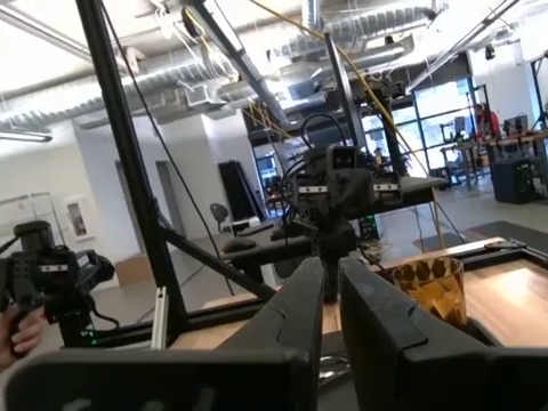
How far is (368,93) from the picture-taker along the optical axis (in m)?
1.448

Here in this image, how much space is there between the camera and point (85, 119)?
5608 millimetres

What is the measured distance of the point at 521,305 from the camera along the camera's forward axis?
54.3 centimetres

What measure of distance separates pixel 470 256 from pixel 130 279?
17.086 feet

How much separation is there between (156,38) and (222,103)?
1502 millimetres

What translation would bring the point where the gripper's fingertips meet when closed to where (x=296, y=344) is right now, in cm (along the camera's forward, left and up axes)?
(-4.8, 1.4, -0.3)

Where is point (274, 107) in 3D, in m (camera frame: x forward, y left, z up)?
(5.448, -0.021, 1.434)

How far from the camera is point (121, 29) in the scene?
12.997 ft

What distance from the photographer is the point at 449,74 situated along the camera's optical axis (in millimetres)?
5233

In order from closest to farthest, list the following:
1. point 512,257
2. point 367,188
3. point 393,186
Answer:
point 367,188, point 393,186, point 512,257

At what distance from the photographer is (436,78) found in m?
5.297

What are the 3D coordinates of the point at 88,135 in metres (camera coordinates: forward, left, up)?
(5.687, 2.751, 1.050)

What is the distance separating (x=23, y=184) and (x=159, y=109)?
214.9 cm

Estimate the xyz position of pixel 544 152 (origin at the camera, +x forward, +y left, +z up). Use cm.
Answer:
(404.5, -312.7, 61.7)

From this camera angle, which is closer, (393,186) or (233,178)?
(393,186)

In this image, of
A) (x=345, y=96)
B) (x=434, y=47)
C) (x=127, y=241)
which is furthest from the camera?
(x=127, y=241)

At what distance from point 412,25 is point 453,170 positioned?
6.881 ft

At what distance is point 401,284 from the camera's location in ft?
1.555

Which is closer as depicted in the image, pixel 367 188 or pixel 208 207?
pixel 367 188

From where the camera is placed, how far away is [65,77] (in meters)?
4.654

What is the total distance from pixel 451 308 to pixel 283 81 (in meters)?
5.490

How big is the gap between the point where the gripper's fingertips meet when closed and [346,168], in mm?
550

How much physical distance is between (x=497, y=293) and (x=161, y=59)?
475.5cm

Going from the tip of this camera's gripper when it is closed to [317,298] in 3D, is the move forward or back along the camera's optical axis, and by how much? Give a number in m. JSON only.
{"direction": "back", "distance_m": 0.032}

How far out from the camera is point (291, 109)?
5.701m

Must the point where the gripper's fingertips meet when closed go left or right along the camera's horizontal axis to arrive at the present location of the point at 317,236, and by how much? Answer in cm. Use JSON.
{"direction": "right", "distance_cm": 7.1}

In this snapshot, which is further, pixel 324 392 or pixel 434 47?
pixel 434 47
